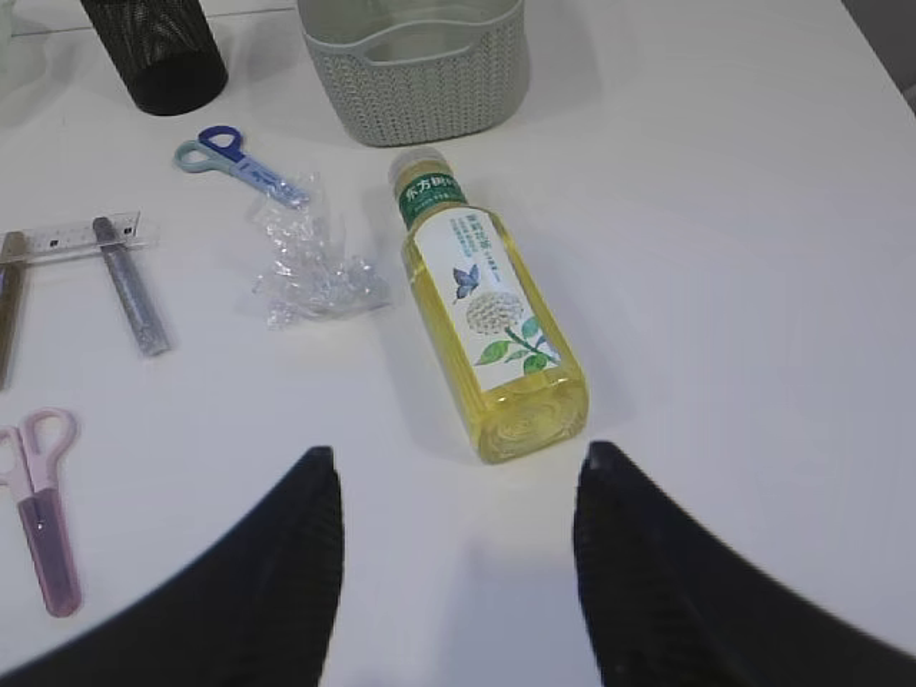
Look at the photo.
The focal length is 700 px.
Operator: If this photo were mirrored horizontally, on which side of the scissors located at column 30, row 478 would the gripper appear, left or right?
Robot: left
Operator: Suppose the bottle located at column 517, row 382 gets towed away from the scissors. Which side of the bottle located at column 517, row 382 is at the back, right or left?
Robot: left
